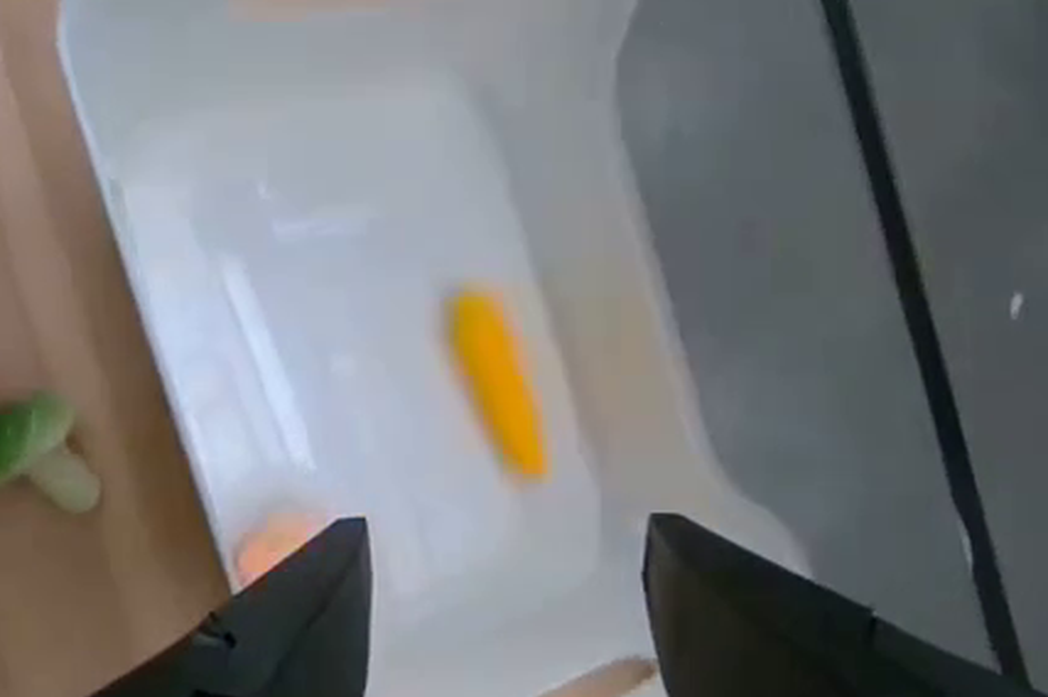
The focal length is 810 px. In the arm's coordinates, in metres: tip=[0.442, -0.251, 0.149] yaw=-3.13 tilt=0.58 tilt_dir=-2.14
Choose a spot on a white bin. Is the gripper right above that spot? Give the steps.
White bin: pixel (374, 374)
Where the gripper would land: (294, 539)
Offset right in the image ≈ 0.023 m
Offset up in the image ≈ 0.052 m
Image right, in the arm's axes = (cos(yaw), sin(yaw)) = (cos(-3.13), sin(-3.13)) = (-1.000, -0.012)
Image up, in the arm's axes = (-sin(yaw), cos(yaw)) = (0.012, -1.000)
Move = offset right * image right + offset up * image up = 0.023 * (-1.000, -0.012) + 0.052 * (0.012, -1.000) = (-0.022, -0.052) m
New position = tip + move = (0.442, -0.251) + (-0.022, -0.052) = (0.420, -0.303) m
Length of the move = sqrt((-0.022)^2 + (-0.052)^2) = 0.056 m
Lined up (within 0.02 m)? 0.056 >= 0.02, so no
